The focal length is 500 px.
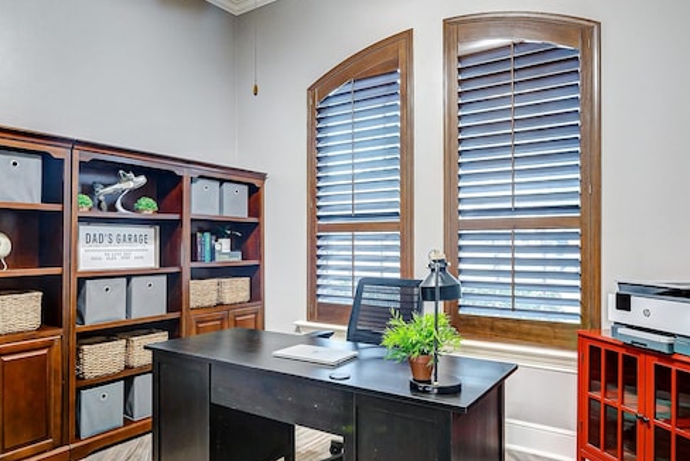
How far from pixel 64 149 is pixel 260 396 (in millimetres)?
1849

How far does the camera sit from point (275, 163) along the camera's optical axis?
4.21m

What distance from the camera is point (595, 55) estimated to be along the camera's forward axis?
2.87m

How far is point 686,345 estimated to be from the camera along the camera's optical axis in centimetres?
207

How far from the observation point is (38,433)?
2.64 metres

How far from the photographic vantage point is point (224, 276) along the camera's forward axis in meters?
4.18

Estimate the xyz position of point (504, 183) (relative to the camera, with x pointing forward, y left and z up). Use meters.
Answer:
(3.14, -0.98, 0.29)

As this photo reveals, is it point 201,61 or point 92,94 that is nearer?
point 92,94

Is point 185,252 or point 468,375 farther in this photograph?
point 185,252

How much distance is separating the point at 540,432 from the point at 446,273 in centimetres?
166

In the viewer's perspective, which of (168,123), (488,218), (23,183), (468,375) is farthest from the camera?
(168,123)

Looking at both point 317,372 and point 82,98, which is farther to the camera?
point 82,98

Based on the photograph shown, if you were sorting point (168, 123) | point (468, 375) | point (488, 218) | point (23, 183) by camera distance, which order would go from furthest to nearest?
1. point (168, 123)
2. point (488, 218)
3. point (23, 183)
4. point (468, 375)

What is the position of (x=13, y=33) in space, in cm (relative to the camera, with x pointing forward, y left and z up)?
(298, 199, 118)

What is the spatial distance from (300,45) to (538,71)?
1.92 meters

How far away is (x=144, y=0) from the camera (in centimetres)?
375

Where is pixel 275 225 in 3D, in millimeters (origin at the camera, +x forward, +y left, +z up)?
(4191, 591, 39)

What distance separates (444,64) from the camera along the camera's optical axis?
3353mm

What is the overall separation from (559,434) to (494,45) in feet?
7.75

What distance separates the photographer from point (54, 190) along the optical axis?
2.85 m

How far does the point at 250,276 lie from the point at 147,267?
105 cm

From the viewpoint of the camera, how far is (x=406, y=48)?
139 inches

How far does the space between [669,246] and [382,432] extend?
1881 millimetres
